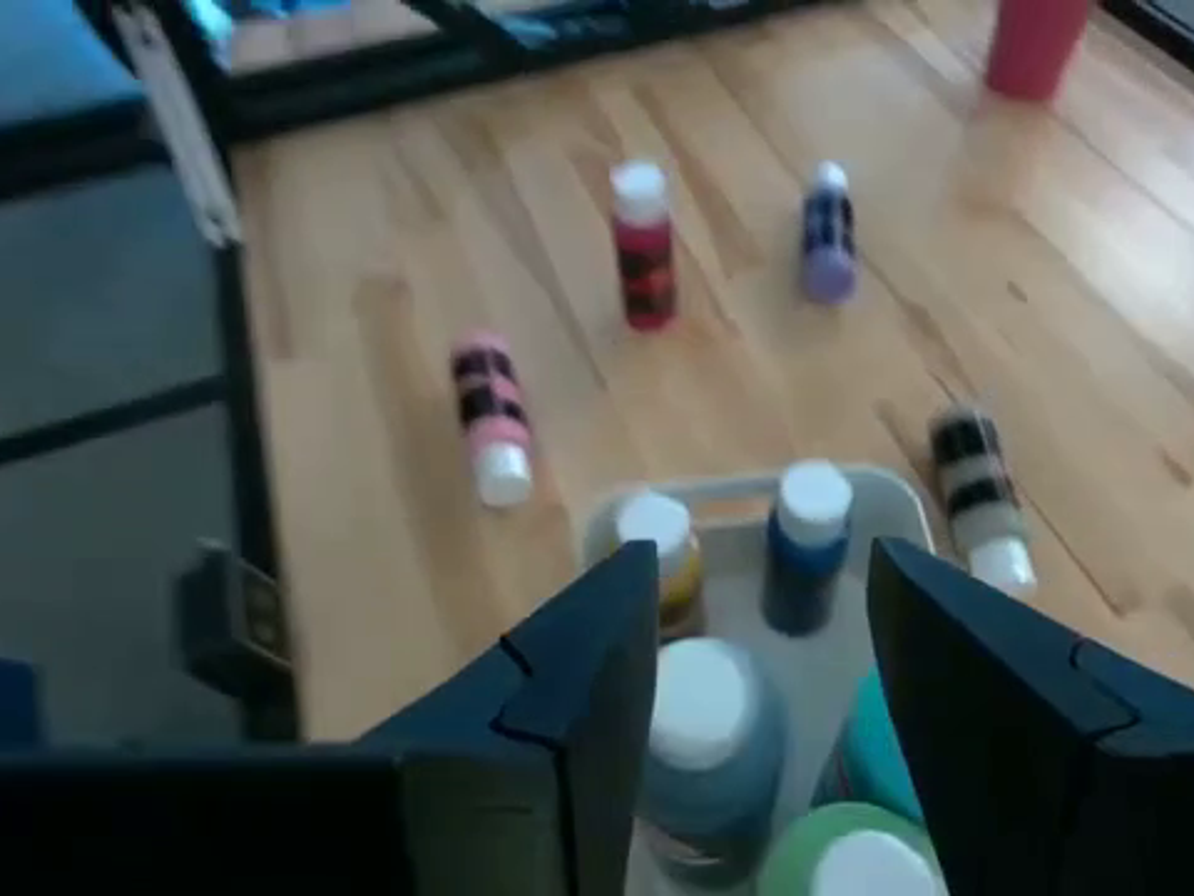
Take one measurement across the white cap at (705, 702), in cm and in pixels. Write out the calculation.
True size ≈ 3.3 cm
Edges: (697, 769), (713, 638)
Size in pixels = √((713 − 697)² + (769 − 638)²) = 132 px
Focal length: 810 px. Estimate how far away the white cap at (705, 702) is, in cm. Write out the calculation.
Distance from the camera = focal length × true size ÷ size in pixels = 810 × 3.3 ÷ 132 = 20.2 cm
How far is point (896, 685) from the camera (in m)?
0.10
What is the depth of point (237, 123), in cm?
60.4
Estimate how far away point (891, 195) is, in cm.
56.2
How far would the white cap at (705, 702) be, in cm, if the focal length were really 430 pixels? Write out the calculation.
Distance from the camera = focal length × true size ÷ size in pixels = 430 × 3.3 ÷ 132 = 10.8 cm
